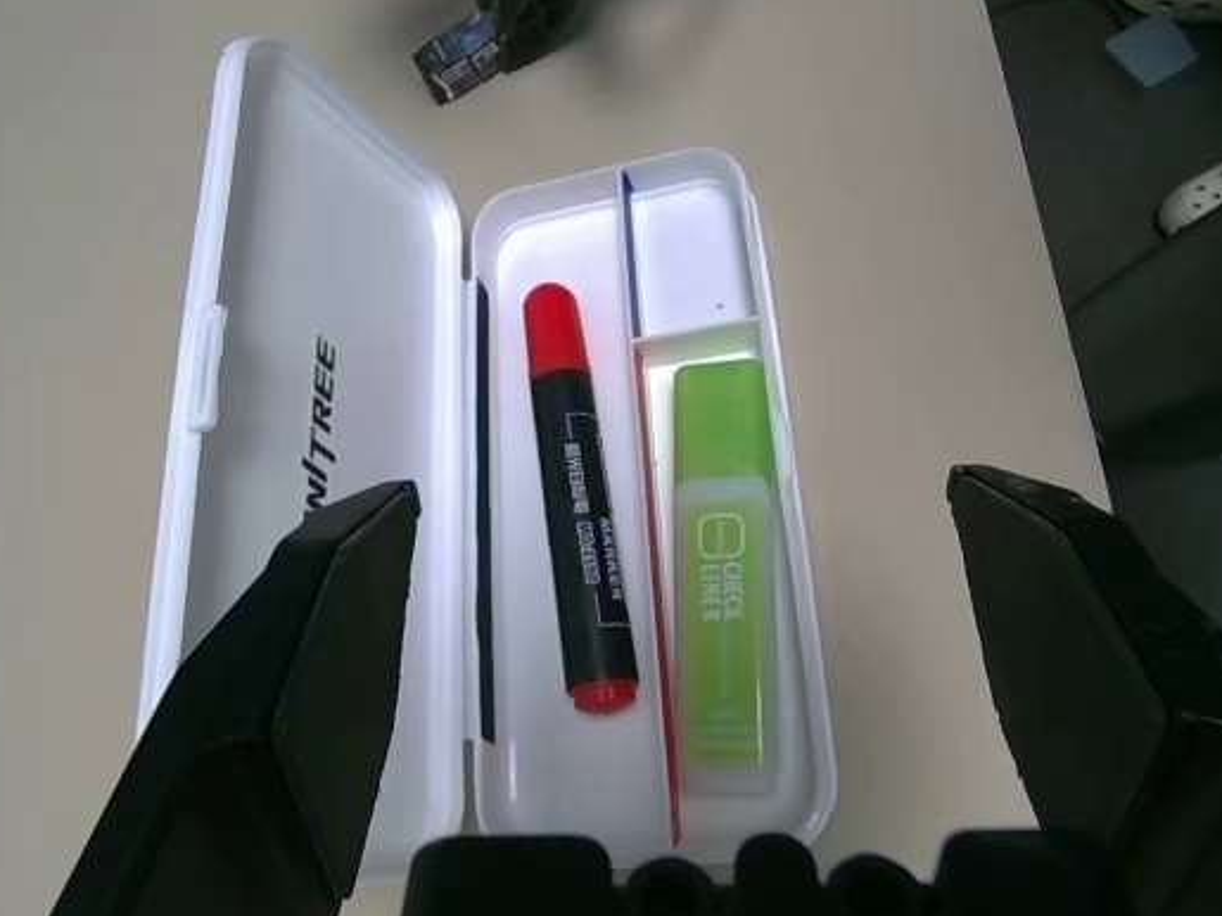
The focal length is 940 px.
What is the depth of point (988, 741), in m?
0.214
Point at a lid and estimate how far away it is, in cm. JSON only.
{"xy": [319, 385], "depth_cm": 22.5}
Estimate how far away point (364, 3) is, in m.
0.353
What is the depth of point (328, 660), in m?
0.093
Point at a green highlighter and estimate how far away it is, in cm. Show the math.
Pixel: (724, 459)
Edges: (726, 361), (726, 793)
Size in pixels = 793 - 361 = 432 px
Physical size ≈ 11.0 cm
Distance = focal length × physical size / size in pixels = 940 × 11.0 / 432 = 23.9 cm
